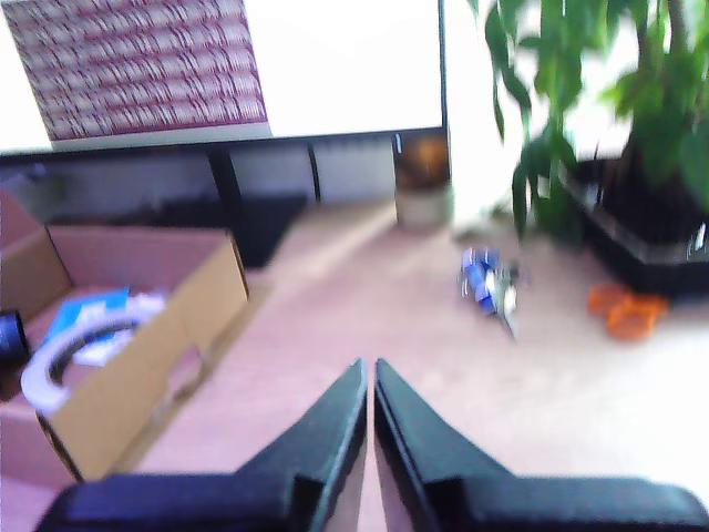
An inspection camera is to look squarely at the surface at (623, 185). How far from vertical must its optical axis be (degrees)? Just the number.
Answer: 87
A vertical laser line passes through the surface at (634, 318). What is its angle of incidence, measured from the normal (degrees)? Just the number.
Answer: 15
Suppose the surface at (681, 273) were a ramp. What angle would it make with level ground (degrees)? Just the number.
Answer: 83
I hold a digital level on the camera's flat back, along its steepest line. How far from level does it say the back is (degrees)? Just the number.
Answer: 59
